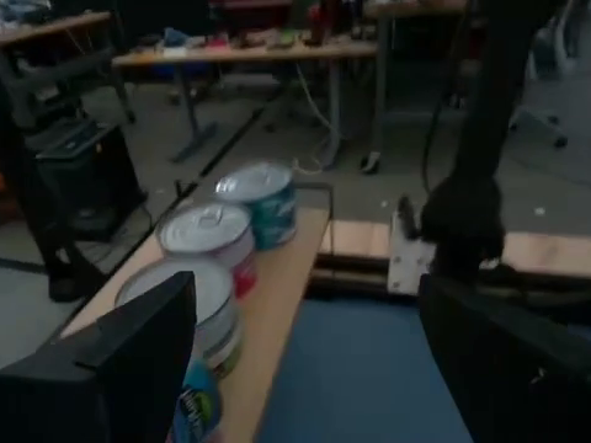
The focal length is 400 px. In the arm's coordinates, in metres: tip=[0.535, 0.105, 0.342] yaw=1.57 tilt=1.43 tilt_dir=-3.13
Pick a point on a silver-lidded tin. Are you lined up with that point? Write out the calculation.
Silver-lidded tin: at (256, 186)
Going straight down, the gripper lands: below the image
Offset right in the image ≈ -0.035 m
Offset up in the image ≈ 0.278 m
Image right, in the arm's axes = (cos(yaw), sin(yaw)) = (cos(1.57), sin(1.57)) = (0.001, 1.000)
Image up, in the arm's axes = (-sin(yaw), cos(yaw)) = (-1.000, 0.001)
Move = offset right × image right + offset up × image up = -0.035 × (0.001, 1.000) + 0.278 × (-1.000, 0.001) = (-0.278, -0.035) m
Target = tip + move = (0.535, 0.105) + (-0.278, -0.035) = (0.257, 0.070) m
Distance to move = √((-0.278)² + (-0.035)²) = 0.280 m
Lined up (within 0.02 m)? 0.280 ≥ 0.02, so no
